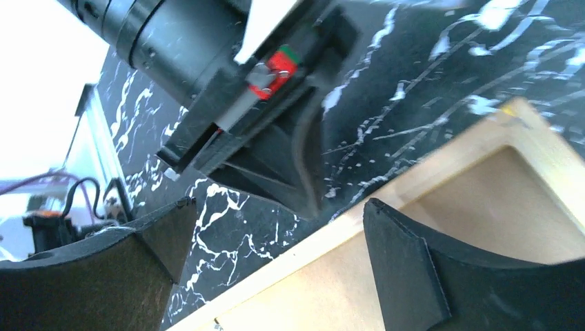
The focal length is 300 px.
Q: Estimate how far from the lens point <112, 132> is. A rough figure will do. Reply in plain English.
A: Relative to the camera, point <112, 132> sits at a depth of 494 mm.
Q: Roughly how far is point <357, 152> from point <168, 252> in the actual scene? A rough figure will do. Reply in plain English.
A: A straight line from point <357, 152> to point <168, 252> would be 137 mm long.
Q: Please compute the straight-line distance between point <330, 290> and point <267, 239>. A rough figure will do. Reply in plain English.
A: The distance of point <330, 290> from point <267, 239> is about 76 mm.
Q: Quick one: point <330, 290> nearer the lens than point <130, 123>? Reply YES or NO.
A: YES
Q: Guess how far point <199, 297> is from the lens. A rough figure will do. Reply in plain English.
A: Along the camera's viewing axis, point <199, 297> is 339 mm out.
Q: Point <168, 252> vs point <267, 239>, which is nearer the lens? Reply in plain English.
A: Of point <168, 252> and point <267, 239>, the lower depth value goes to point <168, 252>.
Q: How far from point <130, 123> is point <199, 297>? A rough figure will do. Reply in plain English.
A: The real-world distance between point <199, 297> and point <130, 123> is approximately 275 mm.
